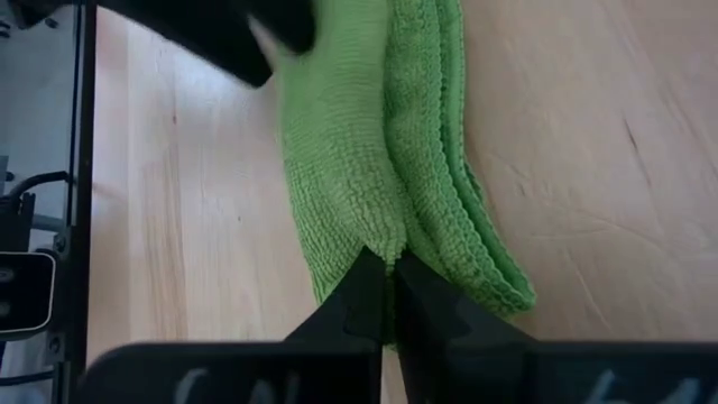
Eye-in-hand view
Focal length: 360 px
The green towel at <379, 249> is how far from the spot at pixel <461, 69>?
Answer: 2.4 in
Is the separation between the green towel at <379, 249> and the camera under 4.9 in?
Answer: yes
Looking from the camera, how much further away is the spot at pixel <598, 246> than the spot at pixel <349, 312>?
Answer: 1.0 in
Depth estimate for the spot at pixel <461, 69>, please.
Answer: 4.5 in
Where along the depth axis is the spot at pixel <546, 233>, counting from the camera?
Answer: 3.8 in
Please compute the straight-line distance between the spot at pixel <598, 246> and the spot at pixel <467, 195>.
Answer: 1.4 in
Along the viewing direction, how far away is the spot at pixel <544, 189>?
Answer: 3.9 in
